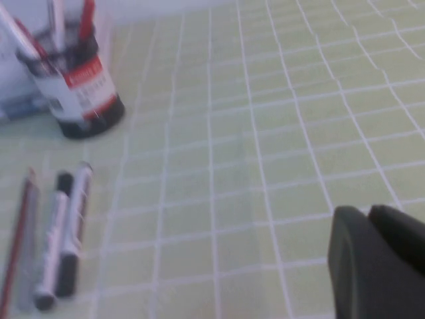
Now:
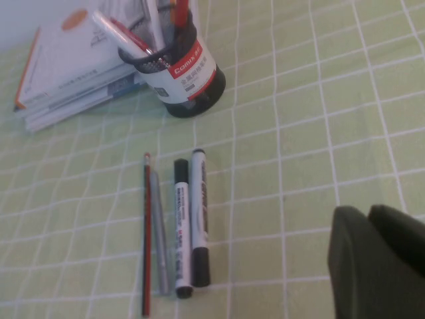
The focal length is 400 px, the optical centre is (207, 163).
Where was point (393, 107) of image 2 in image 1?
[267, 137]
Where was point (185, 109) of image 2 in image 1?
[79, 130]
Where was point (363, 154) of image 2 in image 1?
[239, 173]
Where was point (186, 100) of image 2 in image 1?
[80, 117]
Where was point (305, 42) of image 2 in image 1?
[201, 86]
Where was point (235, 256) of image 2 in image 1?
[105, 264]
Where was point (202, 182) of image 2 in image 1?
[84, 194]
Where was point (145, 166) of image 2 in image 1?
[27, 181]
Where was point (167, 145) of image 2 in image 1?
[55, 164]
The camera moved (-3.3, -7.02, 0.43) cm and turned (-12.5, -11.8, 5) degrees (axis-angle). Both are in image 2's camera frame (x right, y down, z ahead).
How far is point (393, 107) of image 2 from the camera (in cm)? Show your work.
Match in image 1: (267, 137)
Lens distortion: small
Without the rotation = (267, 137) rotated by (12.5, 11.8, -5) degrees = (353, 33)
Parallax in y = 33 - 107 = -74 px
Pixels from centre = 33 - 163 = -130 px
Depth = (focal length * move down - pixels from centre * move ahead) / parallax = (400 * (-7.02) - (-130) * 0.43) / (-74) = (-2808 - (-55.9)) / (-74) = -2752.1 / (-74) = 37.2 cm
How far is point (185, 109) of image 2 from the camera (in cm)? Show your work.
Match in image 1: (79, 130)
Lens distortion: small
Without the rotation = (79, 130) rotated by (12.5, 11.8, -5) degrees = (156, 50)
Parallax in y = 50 - 109 = -59 px
Pixels from centre = 50 - 163 = -113 px
Depth = (focal length * move down - pixels from centre * move ahead) / parallax = (400 * (-7.02) - (-113) * 0.43) / (-59) = (-2808 - (-48.59)) / (-59) = -2759.41 / (-59) = 46.8 cm
